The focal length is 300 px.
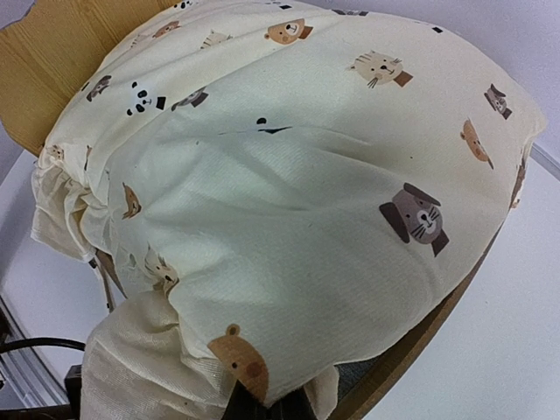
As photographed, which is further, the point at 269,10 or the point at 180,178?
the point at 269,10

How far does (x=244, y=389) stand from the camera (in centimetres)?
6.9

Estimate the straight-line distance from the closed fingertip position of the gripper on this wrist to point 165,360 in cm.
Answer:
4.0

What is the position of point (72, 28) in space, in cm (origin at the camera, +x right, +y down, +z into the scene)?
(-23.8, -21.5, 25.4)

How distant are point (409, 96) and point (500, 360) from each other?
366 mm

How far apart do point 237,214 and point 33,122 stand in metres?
0.357

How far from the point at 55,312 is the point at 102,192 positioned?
274 millimetres

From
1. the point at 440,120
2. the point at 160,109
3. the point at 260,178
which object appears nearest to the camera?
the point at 260,178

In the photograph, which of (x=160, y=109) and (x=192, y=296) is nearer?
(x=192, y=296)

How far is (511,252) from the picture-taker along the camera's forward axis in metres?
0.325

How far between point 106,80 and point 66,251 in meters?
0.185

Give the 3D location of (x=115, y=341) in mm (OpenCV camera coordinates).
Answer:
(-65, 53, 103)

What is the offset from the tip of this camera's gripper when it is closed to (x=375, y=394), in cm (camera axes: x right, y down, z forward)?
(8.2, 9.5, 10.7)

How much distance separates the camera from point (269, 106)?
154mm

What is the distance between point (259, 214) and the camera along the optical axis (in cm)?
11.1

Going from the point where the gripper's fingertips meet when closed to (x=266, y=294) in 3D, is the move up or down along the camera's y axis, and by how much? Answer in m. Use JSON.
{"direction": "up", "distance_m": 0.027}

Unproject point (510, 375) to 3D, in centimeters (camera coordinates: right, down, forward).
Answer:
(31.7, 22.1, 27.3)

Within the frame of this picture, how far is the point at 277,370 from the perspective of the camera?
7.4 cm

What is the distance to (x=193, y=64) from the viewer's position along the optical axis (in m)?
0.203

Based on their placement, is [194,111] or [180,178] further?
[194,111]

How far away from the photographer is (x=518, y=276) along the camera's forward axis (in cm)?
31.4

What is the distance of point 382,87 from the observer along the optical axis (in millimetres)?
155

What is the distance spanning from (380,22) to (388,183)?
5.67 inches

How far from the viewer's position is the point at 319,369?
77mm

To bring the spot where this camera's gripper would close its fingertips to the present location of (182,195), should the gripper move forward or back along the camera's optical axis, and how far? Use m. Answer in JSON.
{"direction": "forward", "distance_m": 0.033}

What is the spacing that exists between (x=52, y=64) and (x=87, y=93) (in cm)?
9.6

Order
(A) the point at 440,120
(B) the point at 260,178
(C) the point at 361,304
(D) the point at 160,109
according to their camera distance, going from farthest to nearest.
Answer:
(D) the point at 160,109 → (A) the point at 440,120 → (B) the point at 260,178 → (C) the point at 361,304
